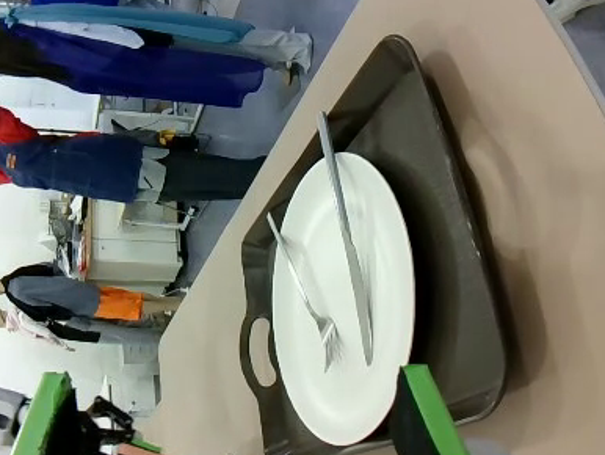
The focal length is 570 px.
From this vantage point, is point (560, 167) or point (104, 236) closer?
point (560, 167)

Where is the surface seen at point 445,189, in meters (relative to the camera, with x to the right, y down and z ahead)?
(0.103, -0.027, 0.400)

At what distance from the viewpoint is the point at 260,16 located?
308.0 centimetres

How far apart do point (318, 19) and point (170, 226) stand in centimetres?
277.4

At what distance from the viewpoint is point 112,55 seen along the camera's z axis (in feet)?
6.641

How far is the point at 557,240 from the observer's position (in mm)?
309

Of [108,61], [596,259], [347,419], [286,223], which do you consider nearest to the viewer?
[596,259]

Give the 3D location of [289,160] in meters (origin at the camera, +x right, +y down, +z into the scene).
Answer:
(-0.015, -0.079, 0.674)

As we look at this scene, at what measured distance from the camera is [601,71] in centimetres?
116.1

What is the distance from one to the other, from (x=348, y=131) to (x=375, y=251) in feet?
0.386

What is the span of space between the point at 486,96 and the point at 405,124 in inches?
3.46

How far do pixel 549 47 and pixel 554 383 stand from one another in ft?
0.649

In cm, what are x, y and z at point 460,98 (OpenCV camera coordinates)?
(11.5, -9.3, 39.4)

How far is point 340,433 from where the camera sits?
467mm

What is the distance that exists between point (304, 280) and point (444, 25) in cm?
28.1

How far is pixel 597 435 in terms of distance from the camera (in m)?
0.266

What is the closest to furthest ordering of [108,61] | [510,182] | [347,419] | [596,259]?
1. [596,259]
2. [510,182]
3. [347,419]
4. [108,61]

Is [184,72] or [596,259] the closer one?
[596,259]

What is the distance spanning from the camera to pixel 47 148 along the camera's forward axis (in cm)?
235.2

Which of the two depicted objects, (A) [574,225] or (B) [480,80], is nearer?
(A) [574,225]

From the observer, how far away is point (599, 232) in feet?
0.922

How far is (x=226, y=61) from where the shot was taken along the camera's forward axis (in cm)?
227.8

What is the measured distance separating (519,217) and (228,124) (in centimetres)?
328.0
